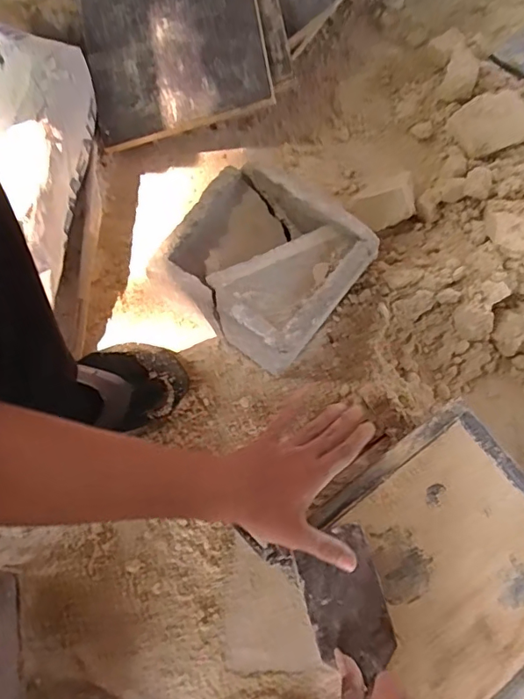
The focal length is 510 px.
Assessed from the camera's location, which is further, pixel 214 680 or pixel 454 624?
pixel 214 680

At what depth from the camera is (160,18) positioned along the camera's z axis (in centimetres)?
68.7

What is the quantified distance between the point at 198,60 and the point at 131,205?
213mm

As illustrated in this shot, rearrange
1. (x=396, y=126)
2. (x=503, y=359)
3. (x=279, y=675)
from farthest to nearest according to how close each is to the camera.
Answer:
(x=396, y=126)
(x=503, y=359)
(x=279, y=675)

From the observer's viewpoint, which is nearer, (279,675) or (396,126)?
(279,675)

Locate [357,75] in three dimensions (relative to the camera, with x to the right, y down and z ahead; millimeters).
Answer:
(149, -425, 793)

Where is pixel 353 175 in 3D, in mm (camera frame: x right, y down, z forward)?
(133, -254, 742)

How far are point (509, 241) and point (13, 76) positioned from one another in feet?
2.116

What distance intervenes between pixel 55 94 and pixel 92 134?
0.227ft

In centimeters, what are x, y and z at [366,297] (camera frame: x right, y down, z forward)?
(13.5, -6.7, 65.7)

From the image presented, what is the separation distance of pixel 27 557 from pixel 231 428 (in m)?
0.281

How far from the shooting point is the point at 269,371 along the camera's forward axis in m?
0.647

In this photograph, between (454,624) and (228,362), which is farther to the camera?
(228,362)

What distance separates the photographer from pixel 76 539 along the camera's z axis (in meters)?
0.597

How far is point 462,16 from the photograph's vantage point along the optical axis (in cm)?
81.1

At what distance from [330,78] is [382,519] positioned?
2.150 feet

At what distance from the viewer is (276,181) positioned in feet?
2.040

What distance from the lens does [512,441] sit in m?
0.641

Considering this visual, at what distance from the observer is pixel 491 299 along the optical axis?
622 millimetres

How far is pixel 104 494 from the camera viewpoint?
1.046 feet

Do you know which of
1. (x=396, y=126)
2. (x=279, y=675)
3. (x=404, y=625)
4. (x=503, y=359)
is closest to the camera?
(x=404, y=625)

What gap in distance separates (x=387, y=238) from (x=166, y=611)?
54.8 cm

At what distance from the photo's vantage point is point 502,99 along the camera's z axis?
2.277 ft
